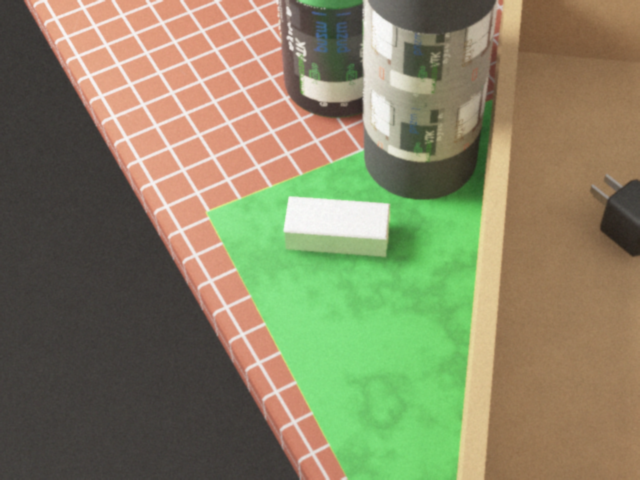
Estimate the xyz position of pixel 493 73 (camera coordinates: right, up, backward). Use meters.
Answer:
(0.122, 0.117, -0.823)

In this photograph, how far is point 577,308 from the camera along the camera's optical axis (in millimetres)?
705

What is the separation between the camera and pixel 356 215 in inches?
28.66

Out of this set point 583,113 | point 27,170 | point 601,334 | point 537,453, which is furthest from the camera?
point 27,170

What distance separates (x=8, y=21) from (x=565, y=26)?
4.208 ft

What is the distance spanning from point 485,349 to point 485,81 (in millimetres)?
177

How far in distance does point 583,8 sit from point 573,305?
0.212 m

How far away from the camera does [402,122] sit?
0.701 metres

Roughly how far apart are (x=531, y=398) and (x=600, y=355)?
0.051 meters

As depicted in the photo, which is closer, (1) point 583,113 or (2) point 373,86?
(2) point 373,86

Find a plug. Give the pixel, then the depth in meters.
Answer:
[621, 214], 0.706 meters

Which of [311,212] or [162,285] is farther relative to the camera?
[162,285]

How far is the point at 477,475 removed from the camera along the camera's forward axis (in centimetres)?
56.9

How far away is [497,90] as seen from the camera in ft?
2.336

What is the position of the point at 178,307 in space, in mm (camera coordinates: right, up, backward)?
(-188, -90, -1557)

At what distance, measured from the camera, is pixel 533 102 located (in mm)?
801

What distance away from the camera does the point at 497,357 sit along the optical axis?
0.688 metres

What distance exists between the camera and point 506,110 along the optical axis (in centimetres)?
70.3
